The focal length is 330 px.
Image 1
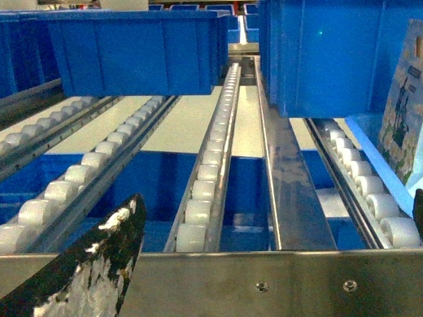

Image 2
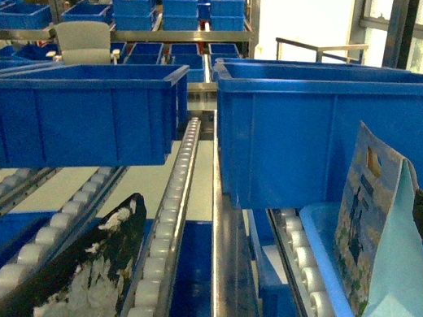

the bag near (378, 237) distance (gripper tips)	187 millimetres
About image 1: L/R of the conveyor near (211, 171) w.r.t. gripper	Left
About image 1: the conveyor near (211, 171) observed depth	368 millimetres
